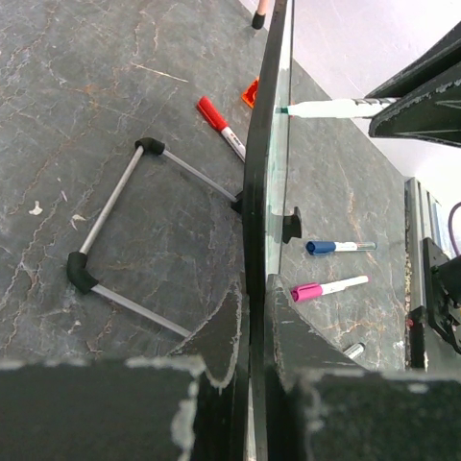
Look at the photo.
Query: If the hand keeps moving straight where it points, how far until the fingertips are level with the red marker located at column 206, row 106? (in cm) Format: JSON
Result: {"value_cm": 29.5}
Query: How far laterally do the gripper fingers have to travel to be aligned with the red marker located at column 206, row 106? (in cm) Format: JSON Count left as positive.
Result: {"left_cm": 5.8}
